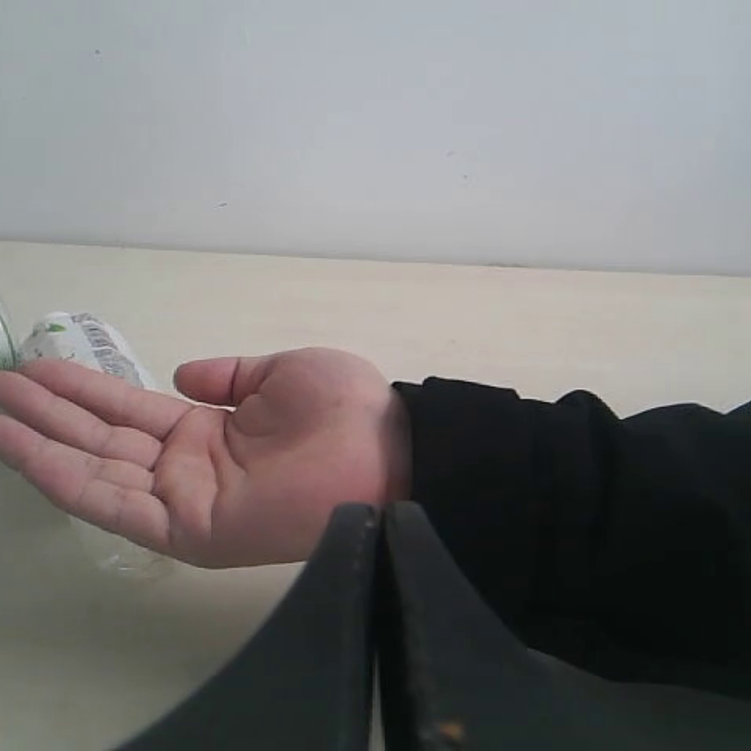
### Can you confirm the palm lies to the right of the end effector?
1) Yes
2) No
2) No

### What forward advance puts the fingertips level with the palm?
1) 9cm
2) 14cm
2) 14cm

